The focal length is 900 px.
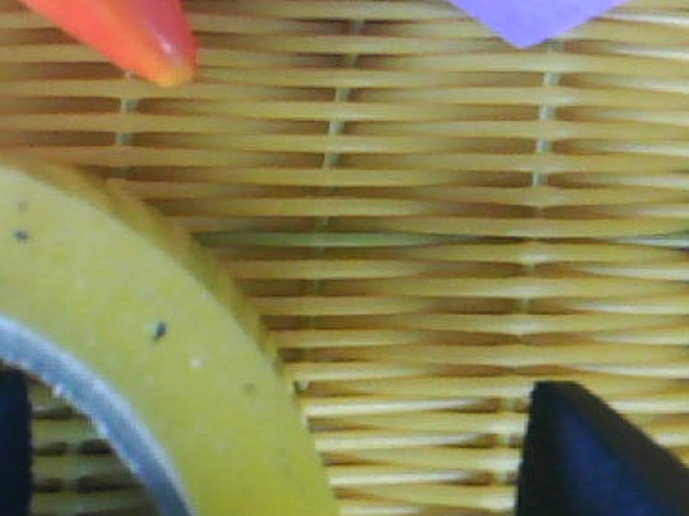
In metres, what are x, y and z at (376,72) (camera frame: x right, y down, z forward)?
(0.005, -0.030, 0.146)

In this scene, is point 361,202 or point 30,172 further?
point 361,202

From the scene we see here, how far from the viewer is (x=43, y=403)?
143 mm

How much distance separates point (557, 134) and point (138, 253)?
8.2 cm

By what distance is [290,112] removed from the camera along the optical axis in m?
0.145

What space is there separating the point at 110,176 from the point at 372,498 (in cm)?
6.8

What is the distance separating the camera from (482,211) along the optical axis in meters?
0.152

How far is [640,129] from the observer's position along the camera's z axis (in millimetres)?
153

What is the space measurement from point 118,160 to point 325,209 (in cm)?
3.4

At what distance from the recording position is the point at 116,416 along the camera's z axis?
0.315 ft

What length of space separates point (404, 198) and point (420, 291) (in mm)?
16

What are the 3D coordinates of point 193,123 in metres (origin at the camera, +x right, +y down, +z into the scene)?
(-0.024, -0.022, 0.143)

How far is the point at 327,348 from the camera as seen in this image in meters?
0.150

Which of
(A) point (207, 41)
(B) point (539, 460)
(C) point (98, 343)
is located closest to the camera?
(C) point (98, 343)

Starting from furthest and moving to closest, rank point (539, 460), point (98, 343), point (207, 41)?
point (207, 41), point (539, 460), point (98, 343)

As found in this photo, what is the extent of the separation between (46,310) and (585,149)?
0.313ft

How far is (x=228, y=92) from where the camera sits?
14.4cm

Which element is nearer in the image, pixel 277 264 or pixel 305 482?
pixel 305 482

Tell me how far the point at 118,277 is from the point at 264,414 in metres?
0.022

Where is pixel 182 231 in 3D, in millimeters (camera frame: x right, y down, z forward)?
(-25, -4, 139)

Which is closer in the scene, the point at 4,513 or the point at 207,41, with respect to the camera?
the point at 4,513

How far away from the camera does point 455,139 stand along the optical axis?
15.0 centimetres

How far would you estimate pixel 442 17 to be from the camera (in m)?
0.146
